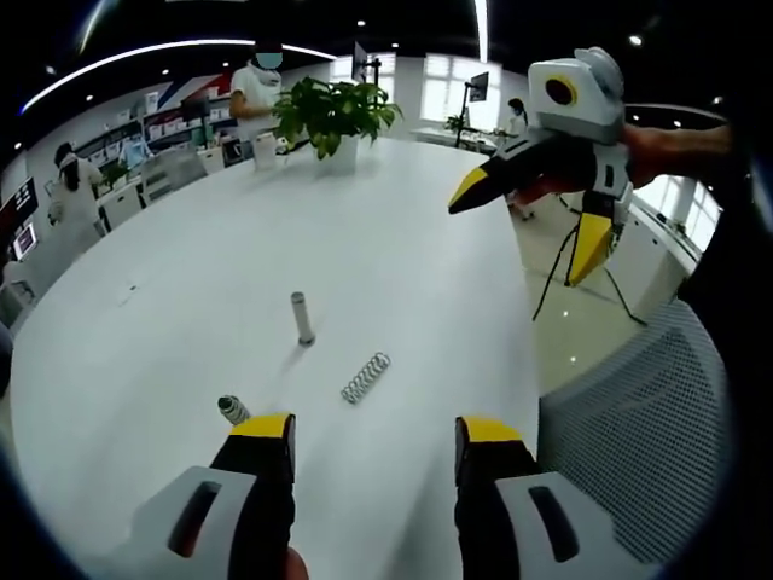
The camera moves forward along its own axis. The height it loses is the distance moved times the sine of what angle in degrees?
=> 39
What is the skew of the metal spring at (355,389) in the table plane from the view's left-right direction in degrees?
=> 55
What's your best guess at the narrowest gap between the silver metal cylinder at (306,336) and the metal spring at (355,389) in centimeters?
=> 5.7
